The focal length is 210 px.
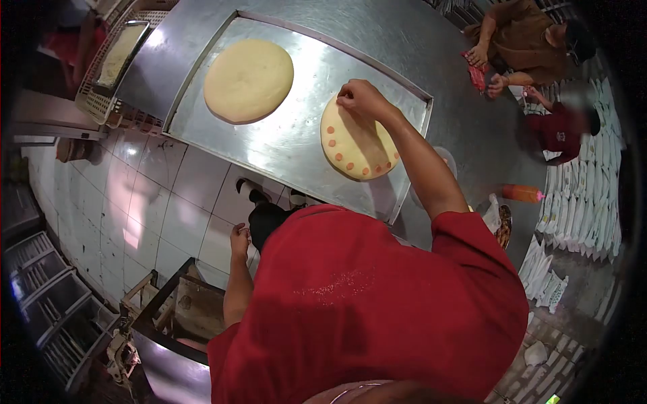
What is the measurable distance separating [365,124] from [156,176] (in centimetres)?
151.6

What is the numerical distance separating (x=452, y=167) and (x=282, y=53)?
60.1 centimetres

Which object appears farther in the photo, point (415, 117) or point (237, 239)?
point (237, 239)

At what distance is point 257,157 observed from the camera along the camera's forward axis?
0.506m

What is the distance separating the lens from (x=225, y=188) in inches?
51.10

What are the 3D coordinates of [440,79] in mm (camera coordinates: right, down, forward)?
(446, -430, 570)

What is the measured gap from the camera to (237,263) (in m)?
0.535

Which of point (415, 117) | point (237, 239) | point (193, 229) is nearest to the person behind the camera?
point (415, 117)

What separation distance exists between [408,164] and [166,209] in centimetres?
161.6

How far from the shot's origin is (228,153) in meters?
0.487

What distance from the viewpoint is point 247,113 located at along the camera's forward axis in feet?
1.531

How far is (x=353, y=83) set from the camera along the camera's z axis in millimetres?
416

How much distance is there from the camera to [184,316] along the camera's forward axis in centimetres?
107.5

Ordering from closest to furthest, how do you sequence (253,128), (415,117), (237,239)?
(253,128)
(415,117)
(237,239)

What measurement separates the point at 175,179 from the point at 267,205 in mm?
885

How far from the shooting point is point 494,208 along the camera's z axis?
538 mm

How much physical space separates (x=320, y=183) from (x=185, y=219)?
1.260m

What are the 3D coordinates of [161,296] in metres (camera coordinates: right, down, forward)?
(-0.912, 0.583, 0.848)

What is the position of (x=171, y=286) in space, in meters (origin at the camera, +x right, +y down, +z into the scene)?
(-0.918, 0.558, 0.968)

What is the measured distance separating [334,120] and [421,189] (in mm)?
270

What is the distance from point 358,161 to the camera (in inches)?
20.32

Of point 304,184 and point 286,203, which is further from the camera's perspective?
point 286,203

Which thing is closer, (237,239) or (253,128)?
(253,128)
